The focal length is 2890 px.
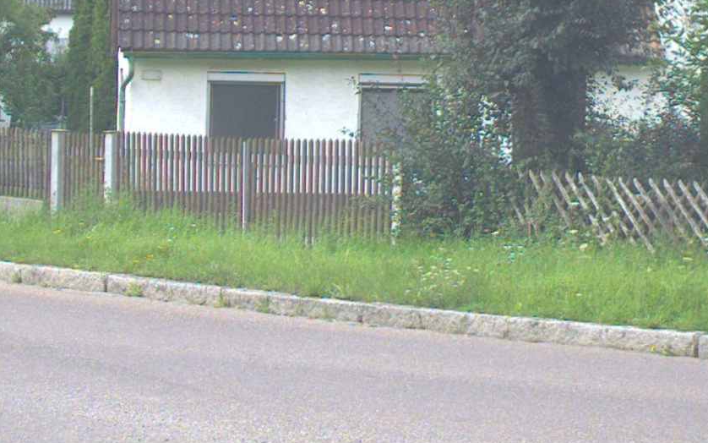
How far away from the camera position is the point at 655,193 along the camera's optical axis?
80.5ft

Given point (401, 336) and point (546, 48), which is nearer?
point (401, 336)

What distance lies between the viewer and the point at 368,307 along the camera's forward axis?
1744 cm

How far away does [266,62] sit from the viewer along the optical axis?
39345mm

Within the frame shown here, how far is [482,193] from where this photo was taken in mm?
26423

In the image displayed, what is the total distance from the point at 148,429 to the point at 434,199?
47.5 ft

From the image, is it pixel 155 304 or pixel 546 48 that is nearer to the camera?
pixel 155 304

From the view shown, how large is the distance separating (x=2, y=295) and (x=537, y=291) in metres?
3.88

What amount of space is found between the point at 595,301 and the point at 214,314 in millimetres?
2502

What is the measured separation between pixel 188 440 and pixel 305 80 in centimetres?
2768

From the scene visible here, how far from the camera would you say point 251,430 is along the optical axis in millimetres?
12202

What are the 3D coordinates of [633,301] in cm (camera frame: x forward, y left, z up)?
(1651, -159, -45)

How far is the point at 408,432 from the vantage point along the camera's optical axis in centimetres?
1213

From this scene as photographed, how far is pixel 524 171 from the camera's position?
25955 mm

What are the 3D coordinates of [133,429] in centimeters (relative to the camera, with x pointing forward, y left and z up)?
(1227, 93, -87)

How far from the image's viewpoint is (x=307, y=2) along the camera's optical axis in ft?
130

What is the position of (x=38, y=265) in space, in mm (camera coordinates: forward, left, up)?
(20288, 2211, -306)

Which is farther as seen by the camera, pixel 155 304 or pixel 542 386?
pixel 155 304

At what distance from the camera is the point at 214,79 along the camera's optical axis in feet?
129

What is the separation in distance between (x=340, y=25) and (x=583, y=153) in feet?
44.5

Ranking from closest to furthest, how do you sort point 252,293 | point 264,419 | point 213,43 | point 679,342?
point 264,419 < point 679,342 < point 252,293 < point 213,43

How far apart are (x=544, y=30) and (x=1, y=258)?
6349 mm

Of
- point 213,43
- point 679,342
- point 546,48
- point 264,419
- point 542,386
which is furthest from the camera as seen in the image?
point 213,43
